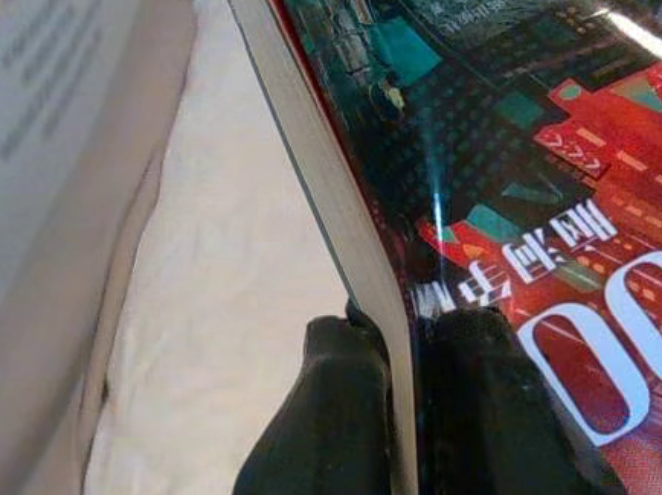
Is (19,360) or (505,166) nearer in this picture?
(505,166)

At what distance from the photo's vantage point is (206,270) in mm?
498

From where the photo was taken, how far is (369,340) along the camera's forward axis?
8.2cm

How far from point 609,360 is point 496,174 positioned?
0.149 feet

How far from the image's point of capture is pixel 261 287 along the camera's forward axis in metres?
0.458

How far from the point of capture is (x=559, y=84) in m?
0.144

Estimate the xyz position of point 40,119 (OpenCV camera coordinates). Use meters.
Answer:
(-0.234, -0.103, 0.510)

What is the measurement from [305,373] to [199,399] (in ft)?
1.119

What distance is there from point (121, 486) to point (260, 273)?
17.4cm

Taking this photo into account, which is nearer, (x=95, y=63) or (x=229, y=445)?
(x=229, y=445)

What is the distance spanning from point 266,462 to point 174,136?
666 mm

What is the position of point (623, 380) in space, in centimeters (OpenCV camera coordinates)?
(5.5, 2.5, 11.3)

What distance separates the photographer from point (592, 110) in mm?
140

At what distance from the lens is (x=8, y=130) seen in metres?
0.468

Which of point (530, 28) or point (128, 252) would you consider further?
point (128, 252)

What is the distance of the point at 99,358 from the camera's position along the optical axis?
442 mm

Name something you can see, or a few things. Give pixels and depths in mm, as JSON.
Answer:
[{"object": "glossy book cover", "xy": [598, 98], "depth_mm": 141}]

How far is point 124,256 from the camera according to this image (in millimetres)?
527
